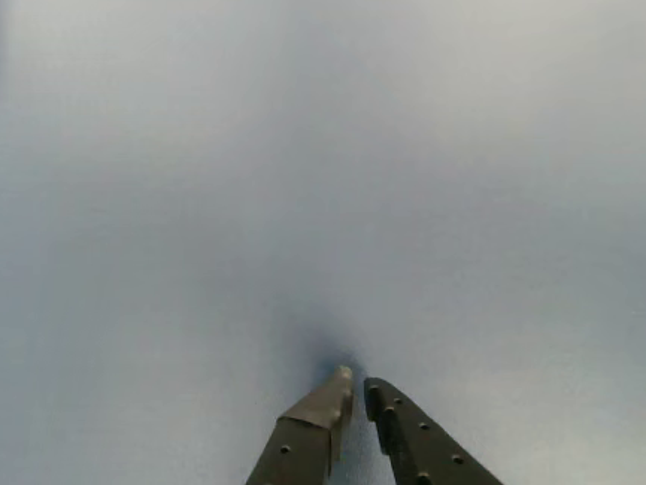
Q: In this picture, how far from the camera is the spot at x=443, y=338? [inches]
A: The camera is 5 in from the spot at x=443, y=338.
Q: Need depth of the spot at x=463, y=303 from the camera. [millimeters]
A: Around 139 mm.
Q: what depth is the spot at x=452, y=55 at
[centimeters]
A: Estimated at 16 cm.
